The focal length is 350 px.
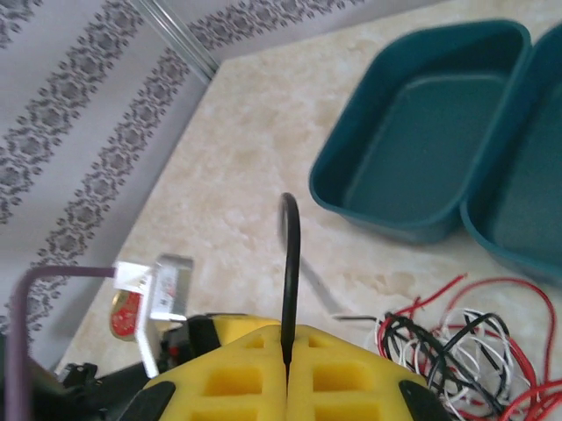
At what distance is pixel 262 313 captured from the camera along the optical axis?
16.14 inches

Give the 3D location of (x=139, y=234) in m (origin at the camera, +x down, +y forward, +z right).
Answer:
(0.038, 0.638, -0.263)

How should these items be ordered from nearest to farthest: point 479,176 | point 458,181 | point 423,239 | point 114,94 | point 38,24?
point 479,176, point 423,239, point 458,181, point 38,24, point 114,94

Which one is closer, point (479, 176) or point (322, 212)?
point (479, 176)

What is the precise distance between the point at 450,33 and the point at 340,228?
248 millimetres

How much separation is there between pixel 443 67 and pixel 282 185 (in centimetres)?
25.1

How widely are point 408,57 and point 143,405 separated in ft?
1.515

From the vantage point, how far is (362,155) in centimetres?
42.8

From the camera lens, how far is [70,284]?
634 millimetres

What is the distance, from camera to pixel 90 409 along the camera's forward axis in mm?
214

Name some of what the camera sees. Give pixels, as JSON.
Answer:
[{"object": "black cable", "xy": [291, 263]}]

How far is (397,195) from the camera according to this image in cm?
38.4

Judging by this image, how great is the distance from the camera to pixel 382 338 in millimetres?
314

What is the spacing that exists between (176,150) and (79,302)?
0.348 metres

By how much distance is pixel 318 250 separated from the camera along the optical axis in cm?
41.1

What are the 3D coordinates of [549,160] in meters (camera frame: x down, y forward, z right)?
(-0.050, 0.316, 0.248)

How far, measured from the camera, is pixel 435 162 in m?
0.376

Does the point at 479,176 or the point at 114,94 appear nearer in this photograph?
the point at 479,176
